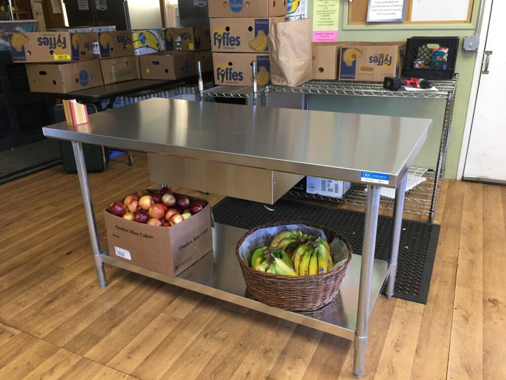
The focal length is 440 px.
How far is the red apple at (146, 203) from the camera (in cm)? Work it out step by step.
Endpoints: (146, 195), (146, 210)
True size ~ 6.9 cm
Size in the image = 210 - 195 = 15 px
Distance from the camera = focal length * true size / size in the image = 440 * 6.9 / 15 = 202.4 cm
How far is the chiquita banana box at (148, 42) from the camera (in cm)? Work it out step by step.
Endpoints: (132, 42), (164, 42)
True size ~ 29.3 cm
Size in the image = 164 - 132 = 32 px
Distance from the camera = focal length * true size / size in the image = 440 * 29.3 / 32 = 402.9 cm
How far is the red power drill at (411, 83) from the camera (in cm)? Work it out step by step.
Endpoints: (383, 83), (433, 86)
True size ~ 30.3 cm
Size in the image = sqrt((433 - 383)**2 + (86 - 83)**2) = 50 px
Distance from the camera = focal length * true size / size in the image = 440 * 30.3 / 50 = 266.6 cm
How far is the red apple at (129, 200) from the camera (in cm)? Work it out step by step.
Endpoints: (123, 204), (137, 195)
True size ~ 7.3 cm
Size in the image = sqrt((137 - 123)**2 + (204 - 195)**2) = 17 px
Distance from the camera = focal length * true size / size in the image = 440 * 7.3 / 17 = 188.9 cm
